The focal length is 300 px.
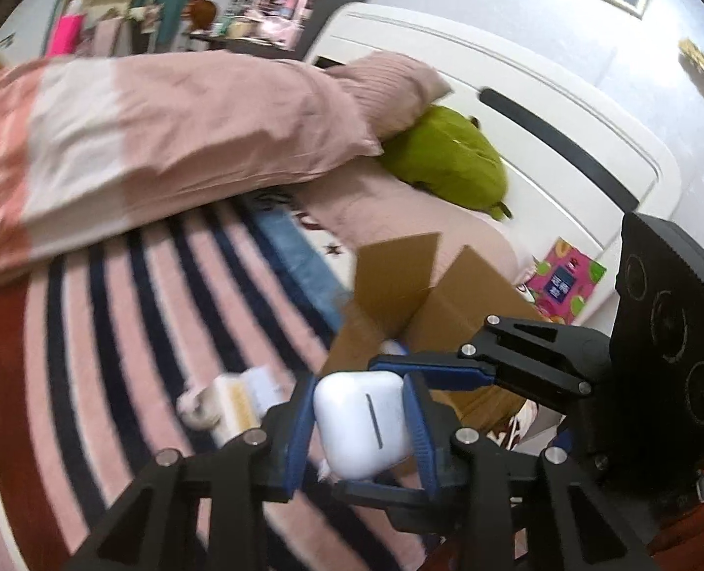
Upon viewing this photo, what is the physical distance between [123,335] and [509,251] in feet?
2.220

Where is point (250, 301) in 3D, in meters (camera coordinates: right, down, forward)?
(-0.132, 0.020, 0.379)

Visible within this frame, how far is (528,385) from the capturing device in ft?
0.372

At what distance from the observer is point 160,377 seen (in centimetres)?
25.6

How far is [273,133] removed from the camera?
42.7 cm

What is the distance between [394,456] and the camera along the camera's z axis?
0.104m

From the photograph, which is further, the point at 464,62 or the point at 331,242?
the point at 464,62

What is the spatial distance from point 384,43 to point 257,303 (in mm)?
1065

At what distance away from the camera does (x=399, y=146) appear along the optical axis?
2.114 ft

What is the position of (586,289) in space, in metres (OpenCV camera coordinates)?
(0.541, 0.002, 0.545)

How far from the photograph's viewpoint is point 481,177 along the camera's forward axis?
1.976 feet

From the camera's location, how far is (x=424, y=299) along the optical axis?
36.6 cm

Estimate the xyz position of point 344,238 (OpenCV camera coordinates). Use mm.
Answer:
(-14, -85, 543)

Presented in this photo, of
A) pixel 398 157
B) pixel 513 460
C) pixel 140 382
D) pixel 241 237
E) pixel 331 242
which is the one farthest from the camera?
pixel 398 157

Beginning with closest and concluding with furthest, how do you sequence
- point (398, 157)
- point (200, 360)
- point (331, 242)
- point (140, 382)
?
point (140, 382) < point (200, 360) < point (331, 242) < point (398, 157)

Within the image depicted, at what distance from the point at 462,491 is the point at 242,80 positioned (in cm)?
56.8

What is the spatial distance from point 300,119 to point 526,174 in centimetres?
57.1

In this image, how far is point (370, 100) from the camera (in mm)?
498

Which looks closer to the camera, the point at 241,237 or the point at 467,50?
the point at 241,237

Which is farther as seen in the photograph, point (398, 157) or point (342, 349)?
point (398, 157)

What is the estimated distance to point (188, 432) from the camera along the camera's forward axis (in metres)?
0.231

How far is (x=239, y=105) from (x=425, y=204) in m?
0.423

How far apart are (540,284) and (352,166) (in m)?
0.522
